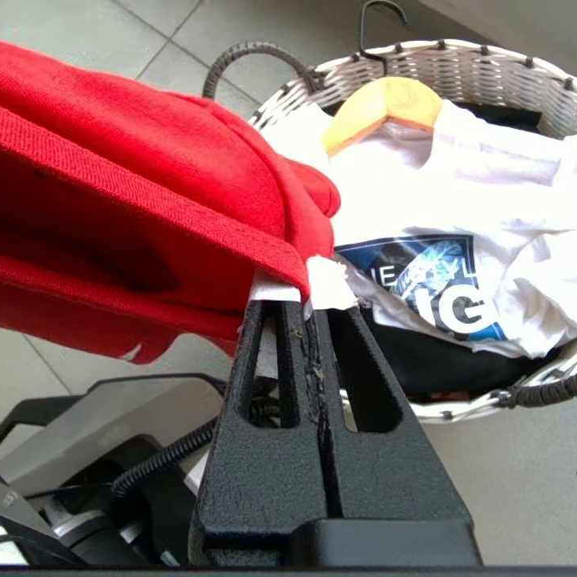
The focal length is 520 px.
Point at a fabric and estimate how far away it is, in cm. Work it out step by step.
Location: (498, 221)
Opposite edges: (472, 349), (497, 125)
Size in pixels = sqrt((497 - 472)**2 + (349 - 125)**2) = 225 px
True size ~ 19.1 cm
Depth = focal length * true size / size in pixels = 520 * 19.1 / 225 = 44.1 cm
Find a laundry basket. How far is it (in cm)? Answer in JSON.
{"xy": [478, 74], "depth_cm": 49.6}
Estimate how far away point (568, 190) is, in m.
0.411
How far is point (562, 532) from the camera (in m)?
0.658
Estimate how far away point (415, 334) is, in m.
0.452
